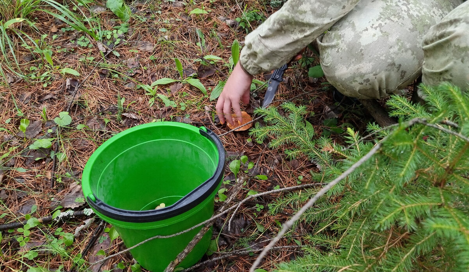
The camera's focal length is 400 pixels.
<question>checking depth order, the bucket rim at (167, 210) or the spot at (19, 106) nearer the camera?</question>
<answer>The bucket rim at (167, 210) is nearer.</answer>
<question>If you stretched a string from the bucket rim at (167, 210) straight to the dead stick at (203, 222), how long would it be?</question>
<answer>My estimate is 10.1 centimetres.</answer>
<question>How far is the dead stick at (203, 222) from me, looking through this camera?</question>
<answer>It's about 79.0 centimetres away.</answer>
<question>what depth is the spot at (103, 228) at</question>
<answer>Roughly 96.3 centimetres from the viewpoint.</answer>
